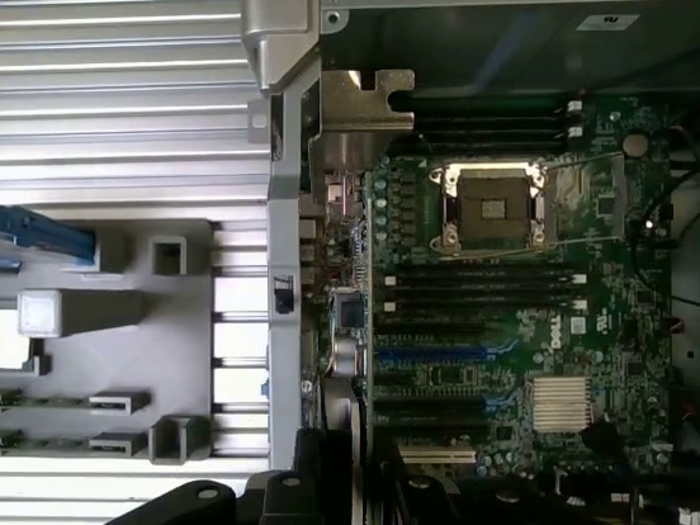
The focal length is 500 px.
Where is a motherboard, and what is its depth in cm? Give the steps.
Pixel: (515, 326)
Edge pixels: (500, 156), (500, 473)
Size in pixels = 473 - 156 = 317 px
Real size ≈ 25.6 cm
Distance from the camera = focal length × real size / size in pixels = 500 × 25.6 / 317 = 40.4 cm
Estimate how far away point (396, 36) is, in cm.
29.6
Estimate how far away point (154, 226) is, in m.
0.433
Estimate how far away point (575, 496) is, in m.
0.392
